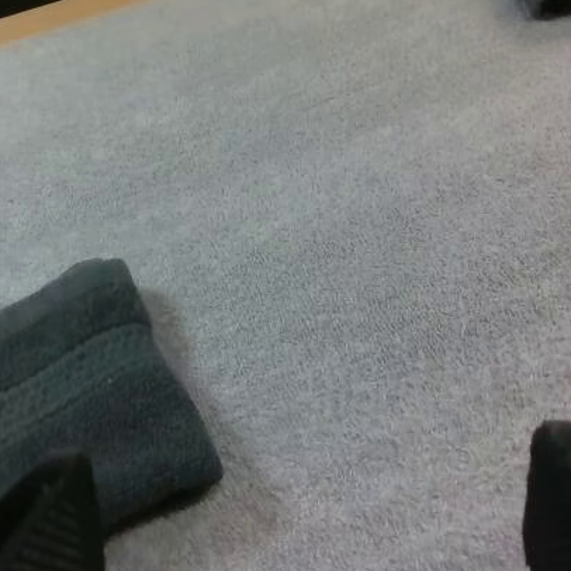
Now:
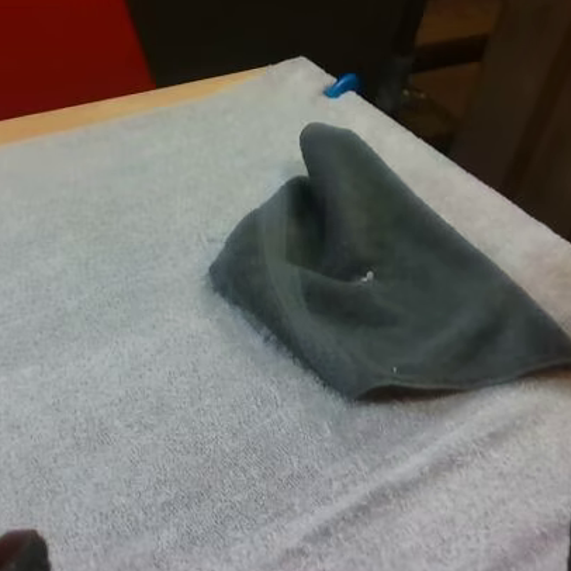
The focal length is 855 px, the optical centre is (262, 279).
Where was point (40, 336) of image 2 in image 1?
[398, 102]
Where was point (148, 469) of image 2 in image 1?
[523, 220]
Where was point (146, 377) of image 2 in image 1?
[519, 135]
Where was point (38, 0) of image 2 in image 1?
out of view
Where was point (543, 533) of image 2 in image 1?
out of view
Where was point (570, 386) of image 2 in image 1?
out of view
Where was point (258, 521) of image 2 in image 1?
out of view
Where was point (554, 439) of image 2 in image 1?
out of view
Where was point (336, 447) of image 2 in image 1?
out of view
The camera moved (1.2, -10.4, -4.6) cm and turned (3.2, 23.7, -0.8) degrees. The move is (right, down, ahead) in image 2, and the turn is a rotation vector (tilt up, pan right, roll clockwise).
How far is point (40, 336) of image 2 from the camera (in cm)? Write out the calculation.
Same point in image 1: (398, 102)
Lens distortion: small
Corrected for the turn = (398, 102) rotated by (-3.2, -23.7, 0.8) degrees = (41, 148)
Disparity in y = 148 - 336 = -188 px
Pixels from centre = 148 - 279 = -131 px
Depth = (focal length * move down - pixels from centre * move ahead) / disparity = (855 * (-10.4) - (-131) * (-4.6)) / (-188) = (-8892 - 602.6) / (-188) = -9494.6 / (-188) = 50.5 cm
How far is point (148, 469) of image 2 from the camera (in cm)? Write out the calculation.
Same point in image 1: (523, 220)
Lens distortion: small
Corrected for the turn = (523, 220) rotated by (-3.2, -23.7, 0.8) degrees = (161, 271)
Disparity in y = 271 - 469 = -198 px
Pixels from centre = 271 - 279 = -8 px
Depth = (focal length * move down - pixels from centre * move ahead) / disparity = (855 * (-10.4) - (-8) * (-4.6)) / (-198) = (-8892 - 36.8) / (-198) = -8928.8 / (-198) = 45.1 cm
